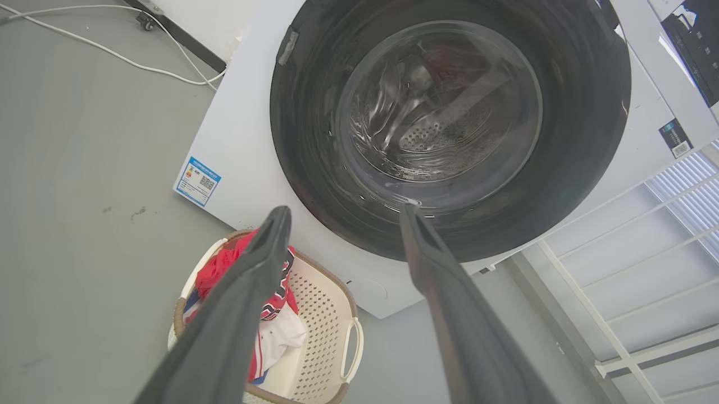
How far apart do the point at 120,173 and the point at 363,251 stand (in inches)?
21.39

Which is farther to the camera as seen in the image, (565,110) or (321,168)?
(321,168)

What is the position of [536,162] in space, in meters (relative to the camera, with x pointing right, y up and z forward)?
(0.272, 0.049, 0.411)

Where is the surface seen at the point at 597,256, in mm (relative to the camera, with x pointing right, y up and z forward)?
(1347, -347, 1484)

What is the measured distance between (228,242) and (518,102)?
50.5 cm

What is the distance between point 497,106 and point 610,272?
164.4 centimetres

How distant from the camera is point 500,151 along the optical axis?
45.0 cm

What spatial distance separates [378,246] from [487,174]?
233 mm

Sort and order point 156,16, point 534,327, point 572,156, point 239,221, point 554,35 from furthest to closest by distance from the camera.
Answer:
1. point 534,327
2. point 156,16
3. point 239,221
4. point 572,156
5. point 554,35

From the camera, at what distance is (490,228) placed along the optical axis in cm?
47.4

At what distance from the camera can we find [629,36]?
32.3cm

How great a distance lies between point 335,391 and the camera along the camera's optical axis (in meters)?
0.437

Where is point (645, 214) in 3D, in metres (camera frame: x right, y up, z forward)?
(1.480, -0.099, 1.334)

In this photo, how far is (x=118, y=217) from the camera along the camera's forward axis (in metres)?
0.519

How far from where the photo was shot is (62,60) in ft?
2.095

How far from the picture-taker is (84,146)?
559 millimetres

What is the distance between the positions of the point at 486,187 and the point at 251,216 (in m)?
0.470

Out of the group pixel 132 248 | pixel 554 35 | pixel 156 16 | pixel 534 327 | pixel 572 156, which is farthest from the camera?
pixel 534 327

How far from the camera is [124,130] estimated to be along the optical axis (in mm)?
641

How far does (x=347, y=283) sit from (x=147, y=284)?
1.328 ft

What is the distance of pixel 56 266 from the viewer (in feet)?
1.369

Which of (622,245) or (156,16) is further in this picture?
(622,245)

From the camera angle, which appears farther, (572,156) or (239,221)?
(239,221)
